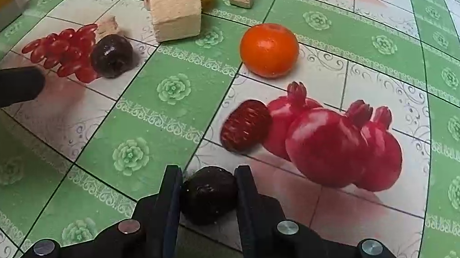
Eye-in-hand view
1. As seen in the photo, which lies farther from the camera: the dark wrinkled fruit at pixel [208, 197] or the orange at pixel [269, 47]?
Between the orange at pixel [269, 47] and the dark wrinkled fruit at pixel [208, 197], the one that lies farther from the camera is the orange.
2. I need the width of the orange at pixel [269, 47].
Width-wise, the orange at pixel [269, 47] comes in at 0.03 metres.
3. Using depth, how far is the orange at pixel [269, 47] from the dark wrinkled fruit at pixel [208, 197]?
The vector from the orange at pixel [269, 47] to the dark wrinkled fruit at pixel [208, 197] has a length of 0.09 metres.
